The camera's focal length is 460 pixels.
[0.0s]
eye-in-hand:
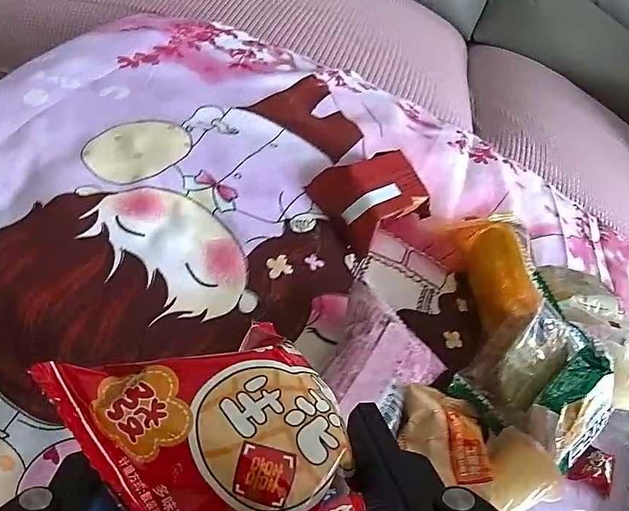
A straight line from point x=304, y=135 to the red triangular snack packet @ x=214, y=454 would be 10.4 inches long.
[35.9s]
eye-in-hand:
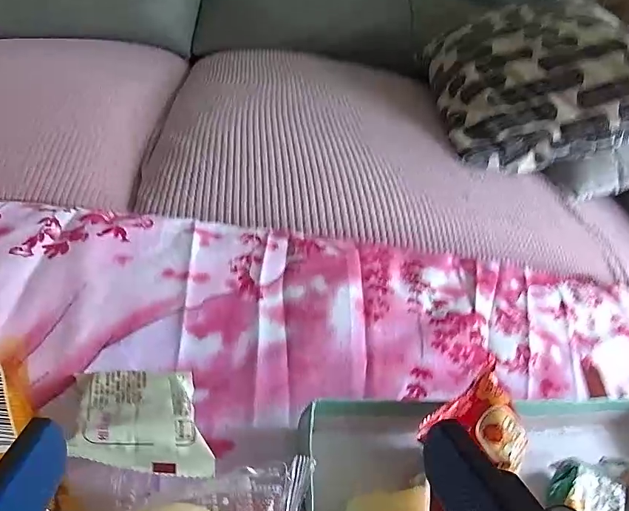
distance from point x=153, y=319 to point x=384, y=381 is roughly 5.7 inches
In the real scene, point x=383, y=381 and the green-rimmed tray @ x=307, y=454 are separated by 3.4 inches, point to point.
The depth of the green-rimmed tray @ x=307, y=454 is 7.7 inches.
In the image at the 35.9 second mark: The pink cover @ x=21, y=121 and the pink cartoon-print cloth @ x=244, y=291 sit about 14.4 inches from each other.
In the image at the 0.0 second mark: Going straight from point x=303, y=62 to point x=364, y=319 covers 12.1 inches.
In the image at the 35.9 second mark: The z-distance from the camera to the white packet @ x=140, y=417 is 6.7 inches.
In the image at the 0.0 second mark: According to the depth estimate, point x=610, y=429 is 9.9 inches from the camera.
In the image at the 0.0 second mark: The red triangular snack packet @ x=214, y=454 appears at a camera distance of 3.2 inches.
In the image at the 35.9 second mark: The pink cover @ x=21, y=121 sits 16.9 inches from the camera.
